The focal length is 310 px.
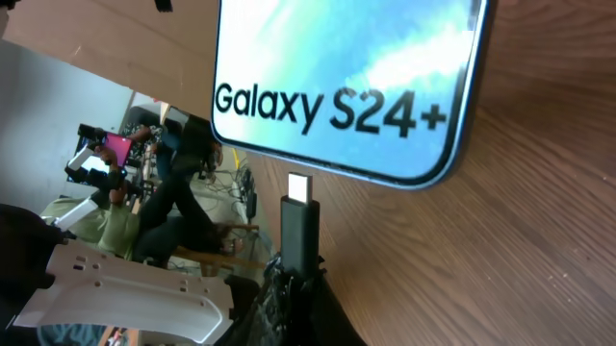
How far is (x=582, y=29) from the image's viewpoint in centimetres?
30.5

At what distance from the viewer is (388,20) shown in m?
0.063

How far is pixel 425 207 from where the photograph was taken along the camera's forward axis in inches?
15.27

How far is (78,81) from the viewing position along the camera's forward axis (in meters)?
2.933

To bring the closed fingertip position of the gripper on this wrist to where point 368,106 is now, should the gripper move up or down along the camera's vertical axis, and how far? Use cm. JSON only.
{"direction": "up", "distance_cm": 4.9}

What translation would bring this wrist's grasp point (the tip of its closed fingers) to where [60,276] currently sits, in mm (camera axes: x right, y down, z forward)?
(-210, 55, 170)

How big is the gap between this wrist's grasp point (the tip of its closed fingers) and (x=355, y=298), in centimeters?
37.6

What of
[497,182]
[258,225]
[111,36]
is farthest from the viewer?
[258,225]

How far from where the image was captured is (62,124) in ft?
9.763

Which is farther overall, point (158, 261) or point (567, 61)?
point (158, 261)

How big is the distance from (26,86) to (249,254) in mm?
2692

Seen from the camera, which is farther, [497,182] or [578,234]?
[497,182]

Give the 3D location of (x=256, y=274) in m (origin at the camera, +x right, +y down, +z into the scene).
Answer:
(-0.287, 0.607, 1.835)

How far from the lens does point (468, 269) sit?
327 mm

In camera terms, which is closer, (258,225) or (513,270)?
(513,270)

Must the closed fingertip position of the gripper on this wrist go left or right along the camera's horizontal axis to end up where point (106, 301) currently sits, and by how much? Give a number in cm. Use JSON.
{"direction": "left", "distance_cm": 18.8}

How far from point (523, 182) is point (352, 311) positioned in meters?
0.269

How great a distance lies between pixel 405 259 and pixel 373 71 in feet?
1.206

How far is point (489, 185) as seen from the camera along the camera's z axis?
33.4 centimetres

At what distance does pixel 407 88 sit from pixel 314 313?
0.163 feet

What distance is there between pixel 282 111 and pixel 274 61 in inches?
0.52

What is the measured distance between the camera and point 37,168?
299.5 centimetres

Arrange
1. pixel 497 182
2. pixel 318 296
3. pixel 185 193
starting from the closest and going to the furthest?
pixel 318 296 < pixel 497 182 < pixel 185 193

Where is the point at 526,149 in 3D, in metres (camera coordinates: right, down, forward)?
(0.225, -0.022, 0.314)

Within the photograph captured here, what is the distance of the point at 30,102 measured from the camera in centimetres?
284.1

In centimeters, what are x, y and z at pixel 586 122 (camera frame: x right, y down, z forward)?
(25.5, -4.4, 28.1)
